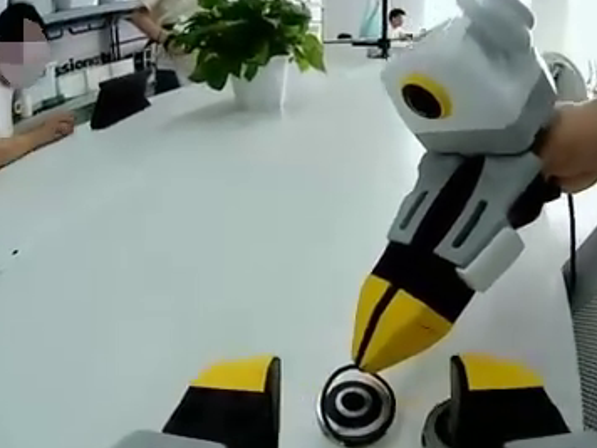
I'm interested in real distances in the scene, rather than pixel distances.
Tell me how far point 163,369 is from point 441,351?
0.643 feet

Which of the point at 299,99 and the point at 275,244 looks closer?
the point at 275,244

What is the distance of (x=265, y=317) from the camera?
267 millimetres

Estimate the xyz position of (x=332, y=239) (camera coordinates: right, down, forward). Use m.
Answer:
(0.033, 0.015, 0.348)

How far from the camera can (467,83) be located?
13.2 centimetres

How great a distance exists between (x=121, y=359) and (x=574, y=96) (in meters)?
0.947

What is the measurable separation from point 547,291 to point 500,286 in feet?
0.147

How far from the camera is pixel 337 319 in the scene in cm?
25.8

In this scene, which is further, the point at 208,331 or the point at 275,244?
the point at 275,244

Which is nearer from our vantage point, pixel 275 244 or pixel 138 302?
pixel 138 302

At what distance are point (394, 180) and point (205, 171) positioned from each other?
0.276 m

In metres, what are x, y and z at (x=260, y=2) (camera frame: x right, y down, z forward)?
(-0.113, -0.505, 0.710)

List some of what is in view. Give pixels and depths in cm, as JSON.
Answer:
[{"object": "wheel", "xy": [356, 405], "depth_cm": 17.5}, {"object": "potted plant", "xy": [247, 41], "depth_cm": 71.5}]

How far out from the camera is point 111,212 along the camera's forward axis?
43.3cm

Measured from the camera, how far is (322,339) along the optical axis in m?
0.243

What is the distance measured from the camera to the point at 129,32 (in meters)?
2.462

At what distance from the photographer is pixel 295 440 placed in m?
0.179

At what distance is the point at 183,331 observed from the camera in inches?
10.18
